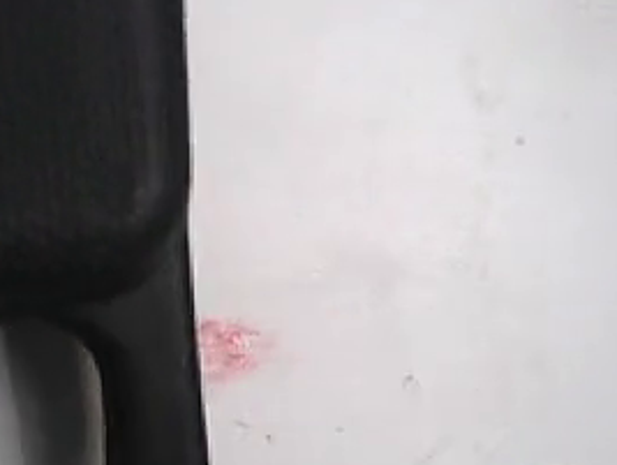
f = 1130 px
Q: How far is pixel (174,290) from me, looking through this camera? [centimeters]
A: 16.2
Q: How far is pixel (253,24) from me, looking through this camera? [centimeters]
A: 20.5
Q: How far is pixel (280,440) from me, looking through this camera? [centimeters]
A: 20.2
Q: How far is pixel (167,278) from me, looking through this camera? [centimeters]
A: 16.0
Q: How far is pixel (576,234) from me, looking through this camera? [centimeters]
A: 21.8
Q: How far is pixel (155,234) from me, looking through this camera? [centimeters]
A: 14.9
